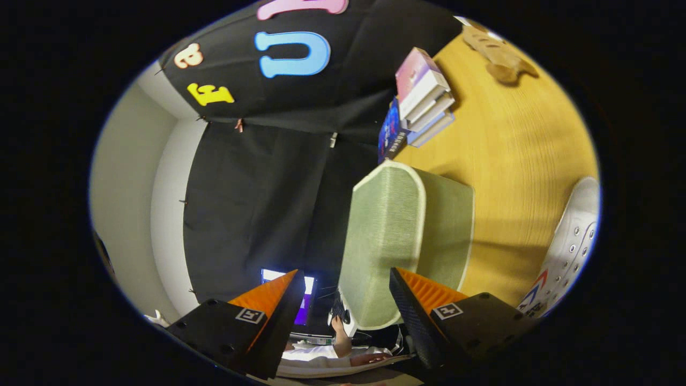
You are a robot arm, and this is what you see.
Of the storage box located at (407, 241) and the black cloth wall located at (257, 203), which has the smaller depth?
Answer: The storage box.
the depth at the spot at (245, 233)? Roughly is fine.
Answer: Approx. 102 cm.
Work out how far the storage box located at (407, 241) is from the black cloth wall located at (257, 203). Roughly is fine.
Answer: Approx. 106 cm.
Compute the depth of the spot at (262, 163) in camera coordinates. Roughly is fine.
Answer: Approx. 105 cm.
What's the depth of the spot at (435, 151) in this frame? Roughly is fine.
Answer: Approx. 38 cm.
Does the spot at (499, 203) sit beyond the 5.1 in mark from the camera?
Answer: Yes.
